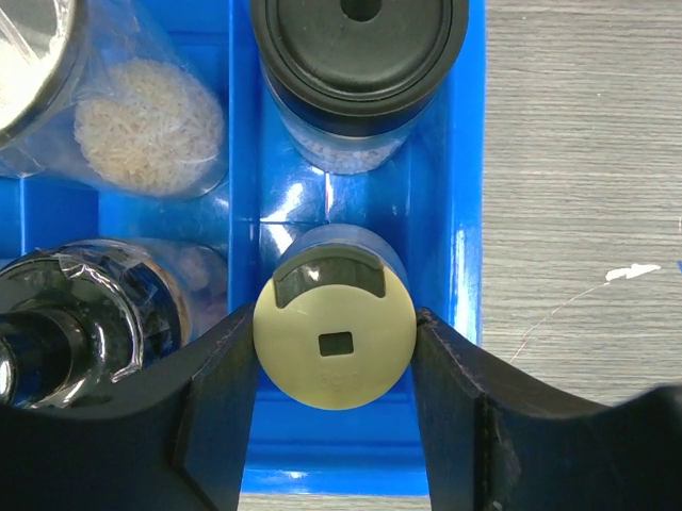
**Depth to the point at x=580, y=79, please.**
241 millimeters

**Would the point at x=562, y=181 be more than 500 millimeters from the camera in this shot?**
no

**Quick one: depth of the point at x=488, y=389?**
80 millimeters

